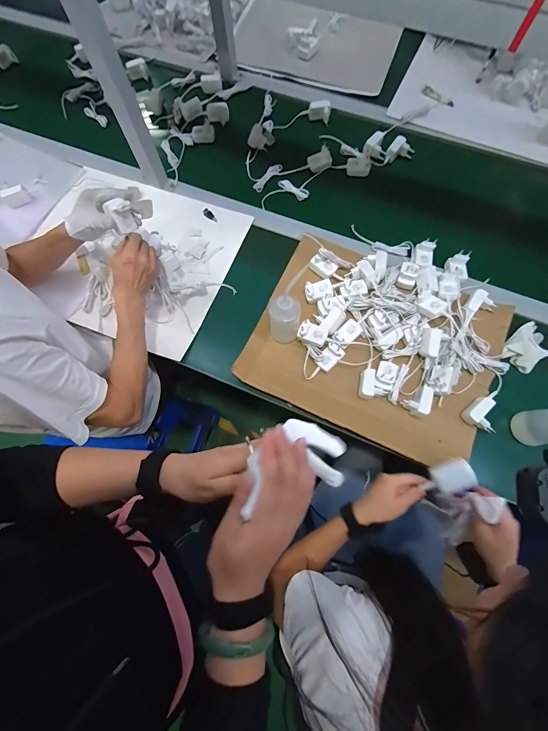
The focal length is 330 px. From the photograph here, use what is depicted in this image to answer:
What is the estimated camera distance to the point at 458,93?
0.942 m

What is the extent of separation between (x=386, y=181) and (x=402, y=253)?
0.868 feet

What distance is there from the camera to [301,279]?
0.774m

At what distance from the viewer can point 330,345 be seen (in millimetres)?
684

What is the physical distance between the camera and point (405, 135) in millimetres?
869

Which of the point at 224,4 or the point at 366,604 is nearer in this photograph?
the point at 366,604

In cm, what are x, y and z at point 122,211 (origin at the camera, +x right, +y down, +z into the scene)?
(-27.9, -28.3, 60.4)

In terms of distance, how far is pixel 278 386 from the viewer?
2.362 ft

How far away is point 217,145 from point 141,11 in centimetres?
57.7

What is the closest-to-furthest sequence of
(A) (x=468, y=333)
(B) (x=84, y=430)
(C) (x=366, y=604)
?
(C) (x=366, y=604) → (B) (x=84, y=430) → (A) (x=468, y=333)

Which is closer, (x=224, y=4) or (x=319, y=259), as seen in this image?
(x=319, y=259)

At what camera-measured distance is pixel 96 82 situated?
982 millimetres

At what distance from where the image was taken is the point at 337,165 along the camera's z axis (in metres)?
0.876

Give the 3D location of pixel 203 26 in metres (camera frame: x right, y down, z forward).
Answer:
(-0.214, -1.031, 1.003)

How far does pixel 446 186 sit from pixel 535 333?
0.498 meters

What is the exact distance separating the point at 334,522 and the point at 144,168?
95.9cm

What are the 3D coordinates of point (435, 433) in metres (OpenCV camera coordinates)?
(0.329, 0.139, 0.670)

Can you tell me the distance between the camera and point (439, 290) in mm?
720

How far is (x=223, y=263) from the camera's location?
789 mm

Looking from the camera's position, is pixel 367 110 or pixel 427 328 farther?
pixel 367 110

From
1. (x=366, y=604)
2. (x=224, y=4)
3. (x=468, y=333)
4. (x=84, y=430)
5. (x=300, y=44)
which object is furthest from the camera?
(x=300, y=44)

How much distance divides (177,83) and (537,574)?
132.1 centimetres

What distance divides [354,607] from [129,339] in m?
0.557
